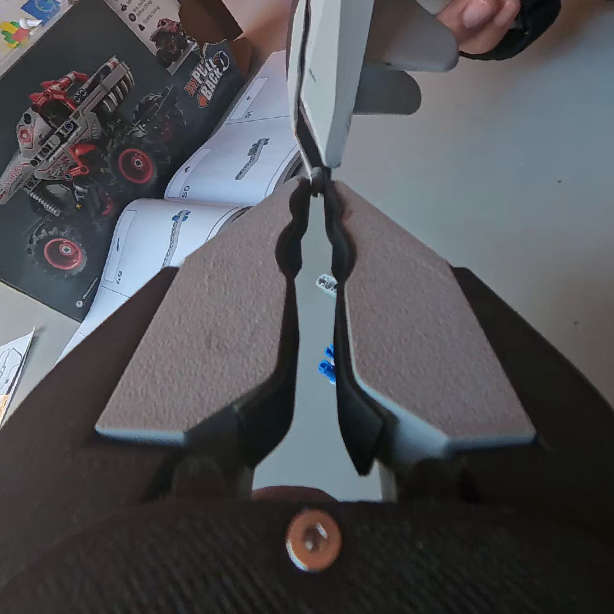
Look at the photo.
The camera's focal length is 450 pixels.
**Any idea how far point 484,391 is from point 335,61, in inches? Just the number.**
4.4

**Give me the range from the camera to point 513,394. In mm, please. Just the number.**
73

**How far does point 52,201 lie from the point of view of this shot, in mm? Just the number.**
307

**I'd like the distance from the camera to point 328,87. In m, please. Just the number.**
0.138

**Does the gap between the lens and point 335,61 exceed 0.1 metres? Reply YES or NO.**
YES

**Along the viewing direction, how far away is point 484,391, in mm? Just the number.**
73

